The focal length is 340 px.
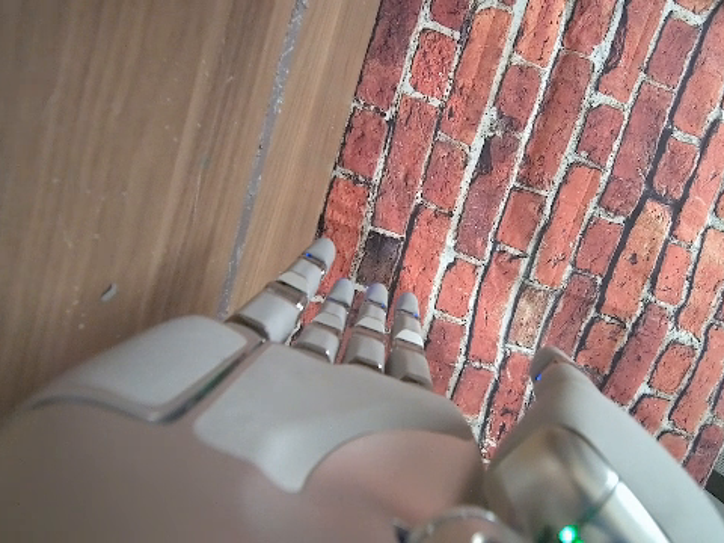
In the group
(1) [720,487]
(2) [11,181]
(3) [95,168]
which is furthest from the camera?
(1) [720,487]

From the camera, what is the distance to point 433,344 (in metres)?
0.52

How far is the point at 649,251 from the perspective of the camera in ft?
1.60

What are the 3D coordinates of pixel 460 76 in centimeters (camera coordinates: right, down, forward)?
(14.8, -26.5, 48.9)

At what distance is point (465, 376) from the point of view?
52.7cm

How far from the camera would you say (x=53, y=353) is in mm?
136

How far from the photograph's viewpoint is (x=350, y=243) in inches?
20.29

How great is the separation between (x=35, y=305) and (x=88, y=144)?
0.165 feet

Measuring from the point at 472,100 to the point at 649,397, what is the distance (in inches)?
21.93

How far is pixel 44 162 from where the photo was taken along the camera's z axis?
112mm

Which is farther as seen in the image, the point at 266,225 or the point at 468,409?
the point at 468,409

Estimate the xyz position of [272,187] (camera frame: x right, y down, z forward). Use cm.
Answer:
(-7.0, -6.3, 29.2)

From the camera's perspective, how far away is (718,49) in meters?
0.45

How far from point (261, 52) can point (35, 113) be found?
133 millimetres

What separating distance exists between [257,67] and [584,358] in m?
0.60

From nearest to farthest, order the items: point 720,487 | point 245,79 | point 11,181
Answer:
point 11,181 → point 245,79 → point 720,487

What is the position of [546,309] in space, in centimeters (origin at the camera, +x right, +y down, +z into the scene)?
(31.2, 6.0, 52.5)

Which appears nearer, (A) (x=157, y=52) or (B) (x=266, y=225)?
(A) (x=157, y=52)

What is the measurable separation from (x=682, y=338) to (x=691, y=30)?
445 millimetres

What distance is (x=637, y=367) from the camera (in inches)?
20.22

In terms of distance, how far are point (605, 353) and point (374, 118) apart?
51.9 cm

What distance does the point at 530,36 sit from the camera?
475 mm

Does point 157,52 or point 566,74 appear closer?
point 157,52
